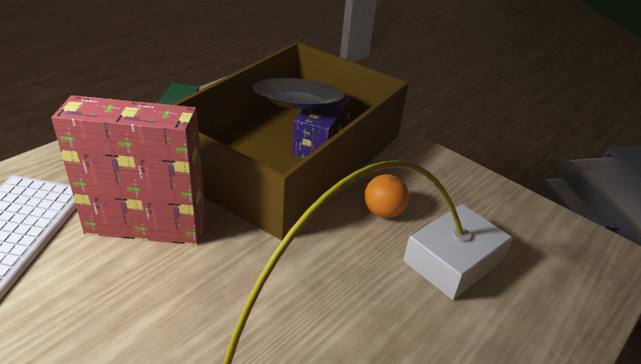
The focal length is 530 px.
- distance camera to the spot at pixel [427, 218]: 86.7 cm.
- distance camera to the box at [319, 126]: 91.9 cm.
- distance camera to the plate at [298, 92]: 100.0 cm.
- distance camera to the spot at pixel [318, 261]: 77.3 cm.
